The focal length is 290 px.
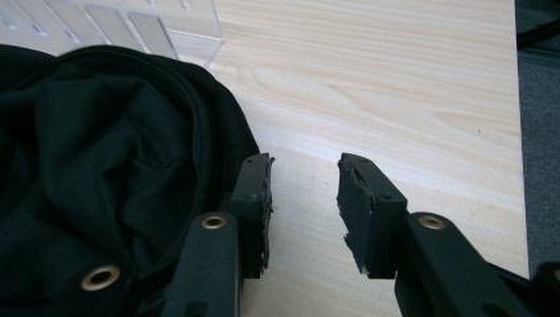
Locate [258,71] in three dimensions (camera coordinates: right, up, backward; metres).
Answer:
(-0.019, 0.077, -0.257)

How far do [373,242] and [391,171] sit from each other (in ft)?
0.448

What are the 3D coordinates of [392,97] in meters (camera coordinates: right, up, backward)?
(0.092, 0.050, -0.233)

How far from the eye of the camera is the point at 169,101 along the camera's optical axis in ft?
0.586

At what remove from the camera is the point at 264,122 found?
229 mm

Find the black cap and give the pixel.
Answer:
(99, 172)

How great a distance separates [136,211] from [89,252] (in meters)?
0.032

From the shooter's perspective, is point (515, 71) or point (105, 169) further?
point (515, 71)

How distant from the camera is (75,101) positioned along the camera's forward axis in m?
0.169

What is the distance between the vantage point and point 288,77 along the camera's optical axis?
0.252 meters

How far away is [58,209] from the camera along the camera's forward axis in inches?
5.97

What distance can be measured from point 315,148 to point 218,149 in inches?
3.47

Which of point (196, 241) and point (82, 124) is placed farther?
point (82, 124)

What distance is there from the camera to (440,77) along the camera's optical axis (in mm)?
240

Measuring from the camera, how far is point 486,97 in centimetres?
22.7

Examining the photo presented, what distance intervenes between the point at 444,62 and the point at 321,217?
0.178 m

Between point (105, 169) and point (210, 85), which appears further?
point (210, 85)

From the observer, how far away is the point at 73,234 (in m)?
0.149
